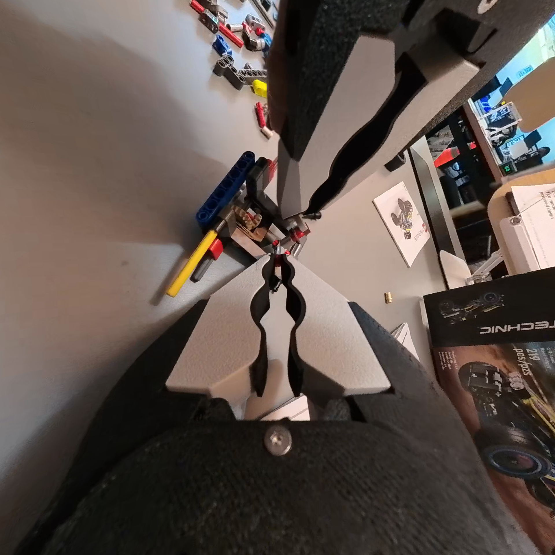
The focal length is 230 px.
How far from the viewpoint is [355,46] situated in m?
0.061

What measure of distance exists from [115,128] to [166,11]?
0.127m

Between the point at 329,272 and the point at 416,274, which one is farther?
the point at 416,274

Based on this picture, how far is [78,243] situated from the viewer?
0.338 feet

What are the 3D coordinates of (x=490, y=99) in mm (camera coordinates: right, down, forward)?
(3707, -3094, 4043)

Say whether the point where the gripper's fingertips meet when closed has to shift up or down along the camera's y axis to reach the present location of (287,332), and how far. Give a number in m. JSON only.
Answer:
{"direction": "down", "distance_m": 0.052}

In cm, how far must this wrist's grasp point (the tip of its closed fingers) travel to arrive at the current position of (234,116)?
12.7

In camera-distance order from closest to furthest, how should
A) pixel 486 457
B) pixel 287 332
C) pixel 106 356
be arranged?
pixel 106 356, pixel 287 332, pixel 486 457

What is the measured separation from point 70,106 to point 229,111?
0.108 m

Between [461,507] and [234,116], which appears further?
[234,116]

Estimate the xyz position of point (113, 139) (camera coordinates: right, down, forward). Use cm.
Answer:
(-8.8, -7.4, 12.5)

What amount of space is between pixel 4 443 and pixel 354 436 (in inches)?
4.36

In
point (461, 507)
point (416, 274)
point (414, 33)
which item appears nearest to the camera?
point (461, 507)

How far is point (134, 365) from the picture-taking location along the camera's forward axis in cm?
6.9

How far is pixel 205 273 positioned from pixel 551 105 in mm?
2104

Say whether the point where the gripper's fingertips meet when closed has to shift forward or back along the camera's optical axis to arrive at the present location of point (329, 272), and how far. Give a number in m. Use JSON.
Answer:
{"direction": "forward", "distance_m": 0.055}

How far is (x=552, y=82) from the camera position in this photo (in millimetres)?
1254

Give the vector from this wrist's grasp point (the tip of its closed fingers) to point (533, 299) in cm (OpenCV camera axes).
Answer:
(25.0, 3.6, 7.5)

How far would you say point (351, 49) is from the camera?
2.43 inches

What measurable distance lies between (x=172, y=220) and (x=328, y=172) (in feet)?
0.290

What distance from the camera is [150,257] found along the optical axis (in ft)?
0.394

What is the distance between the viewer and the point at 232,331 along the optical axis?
0.264 ft

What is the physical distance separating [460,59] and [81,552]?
0.515ft

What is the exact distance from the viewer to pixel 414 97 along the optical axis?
8.6cm

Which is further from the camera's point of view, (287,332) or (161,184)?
(287,332)

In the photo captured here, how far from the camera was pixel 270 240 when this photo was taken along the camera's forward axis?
156 mm

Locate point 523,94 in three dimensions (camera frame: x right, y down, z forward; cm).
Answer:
(144.4, -107.6, 136.6)
